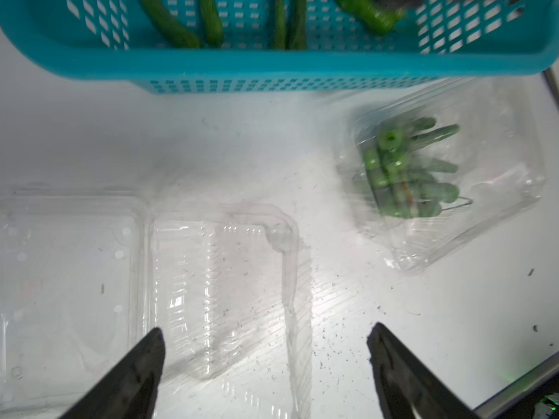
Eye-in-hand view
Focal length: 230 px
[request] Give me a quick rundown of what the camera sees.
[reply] A teal perforated basket holding long green vegetables sits along the top of a white work surface. Below it on the left is an open, empty clear plastic clamshell, and on the right is another clear pack with small green peppers or similar produce inside. Two dark gripper fingers show at the bottom edge.
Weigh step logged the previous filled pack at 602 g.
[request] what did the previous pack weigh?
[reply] 602 g
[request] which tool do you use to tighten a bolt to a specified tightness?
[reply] A torque wrench
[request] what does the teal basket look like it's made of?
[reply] It looks like molded plastic.
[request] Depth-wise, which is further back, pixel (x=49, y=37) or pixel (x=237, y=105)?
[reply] pixel (x=237, y=105)
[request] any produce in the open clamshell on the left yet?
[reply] No, it's empty.
